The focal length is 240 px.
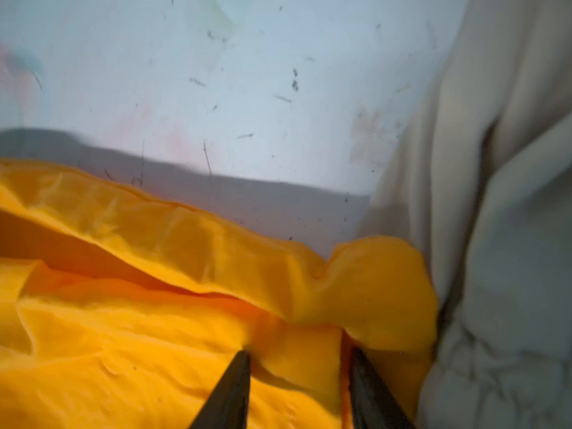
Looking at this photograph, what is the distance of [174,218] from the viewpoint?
0.109 metres

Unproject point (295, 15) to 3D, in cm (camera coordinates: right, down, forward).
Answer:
(0.5, -8.1, 10.8)

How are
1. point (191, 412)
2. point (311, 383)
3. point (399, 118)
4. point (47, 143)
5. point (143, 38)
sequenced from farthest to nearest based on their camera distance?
1. point (47, 143)
2. point (143, 38)
3. point (191, 412)
4. point (399, 118)
5. point (311, 383)

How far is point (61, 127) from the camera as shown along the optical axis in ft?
0.570

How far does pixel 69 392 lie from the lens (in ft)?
0.511

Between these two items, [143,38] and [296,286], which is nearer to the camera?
[296,286]

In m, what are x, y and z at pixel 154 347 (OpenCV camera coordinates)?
(-0.064, 0.061, 0.118)

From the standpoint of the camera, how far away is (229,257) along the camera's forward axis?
0.299ft

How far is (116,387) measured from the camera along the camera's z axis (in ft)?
0.455

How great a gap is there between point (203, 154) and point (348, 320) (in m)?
0.103

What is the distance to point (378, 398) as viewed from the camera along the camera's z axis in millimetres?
63

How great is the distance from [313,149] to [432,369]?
85 millimetres

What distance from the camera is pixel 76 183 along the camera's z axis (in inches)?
5.20

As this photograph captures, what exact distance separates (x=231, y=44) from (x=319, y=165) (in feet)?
0.235

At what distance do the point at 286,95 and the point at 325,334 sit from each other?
0.308 ft

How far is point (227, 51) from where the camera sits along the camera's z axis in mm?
121

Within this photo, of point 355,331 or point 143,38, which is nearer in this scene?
point 355,331

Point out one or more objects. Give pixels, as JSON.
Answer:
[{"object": "beige shorts", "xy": [541, 222]}]
